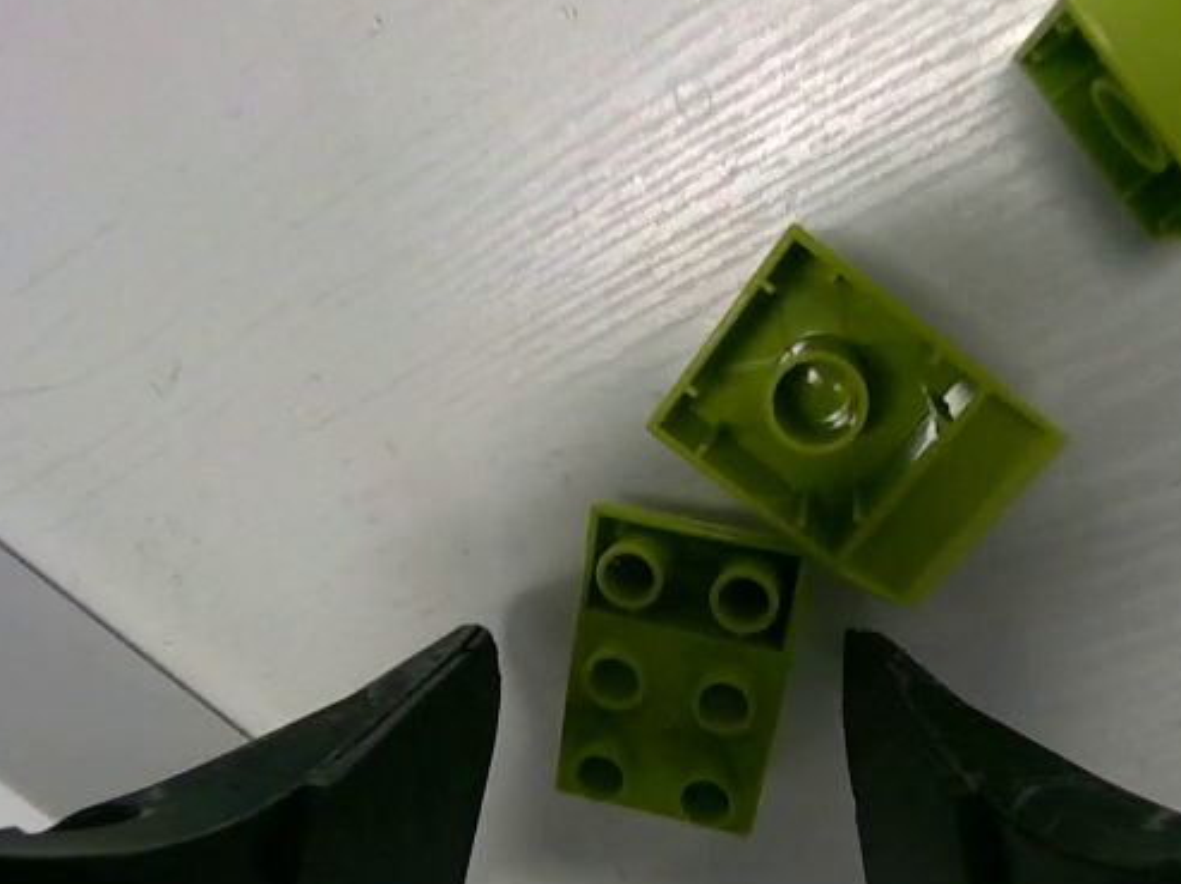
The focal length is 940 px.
More than 20 millimeters wide: is that true of the studs-up yellow-green brick near (679, 662)? Reply YES or NO. -> YES
